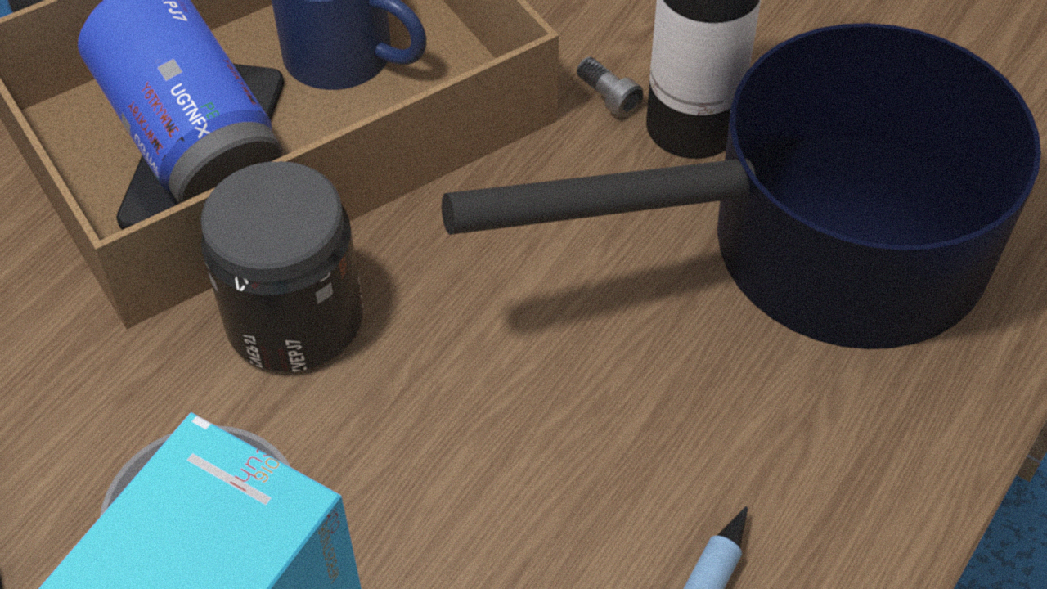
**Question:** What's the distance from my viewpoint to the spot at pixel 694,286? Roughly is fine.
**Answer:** 87cm

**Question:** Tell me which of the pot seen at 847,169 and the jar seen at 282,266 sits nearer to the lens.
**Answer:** the jar

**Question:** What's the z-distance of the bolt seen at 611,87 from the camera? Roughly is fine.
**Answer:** 94cm

